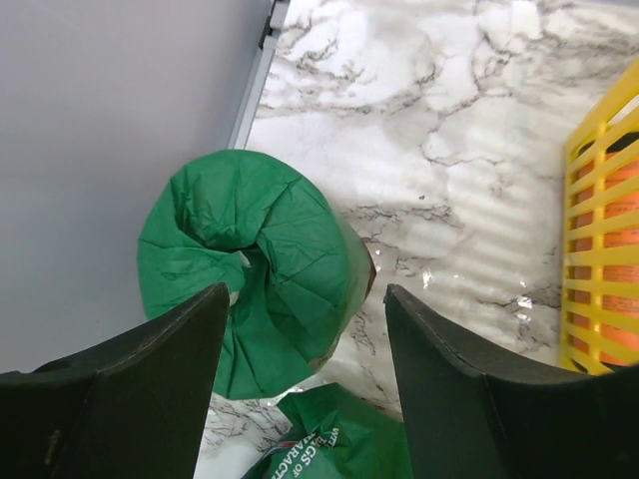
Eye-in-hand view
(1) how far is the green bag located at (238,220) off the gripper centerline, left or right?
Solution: left by 3.3 centimetres
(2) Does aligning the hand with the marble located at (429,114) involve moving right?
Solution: yes
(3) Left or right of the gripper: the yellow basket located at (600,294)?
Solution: right
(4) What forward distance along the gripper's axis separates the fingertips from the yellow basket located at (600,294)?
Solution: approx. 2.4 centimetres
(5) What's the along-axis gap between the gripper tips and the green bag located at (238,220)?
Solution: approx. 4.5 centimetres
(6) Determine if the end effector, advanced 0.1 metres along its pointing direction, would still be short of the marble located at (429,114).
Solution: yes
